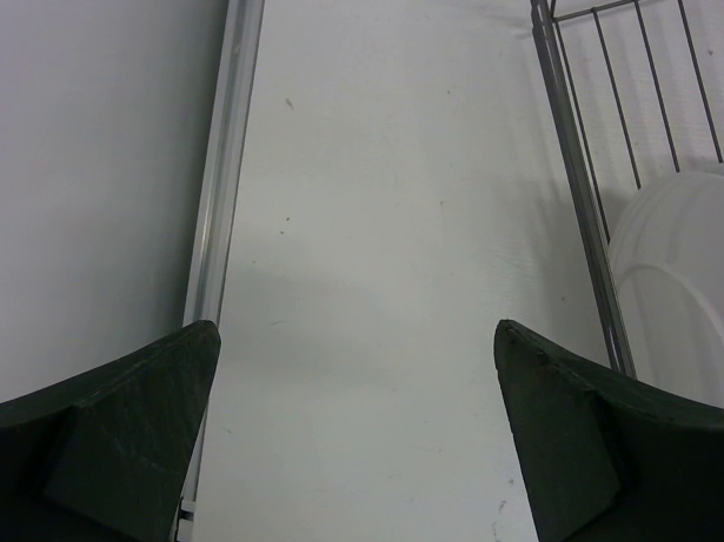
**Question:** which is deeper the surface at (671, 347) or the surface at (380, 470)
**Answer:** the surface at (380, 470)

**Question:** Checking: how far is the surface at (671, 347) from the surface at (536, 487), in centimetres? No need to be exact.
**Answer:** 19 cm

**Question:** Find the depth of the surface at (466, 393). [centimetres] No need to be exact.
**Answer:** 37 cm

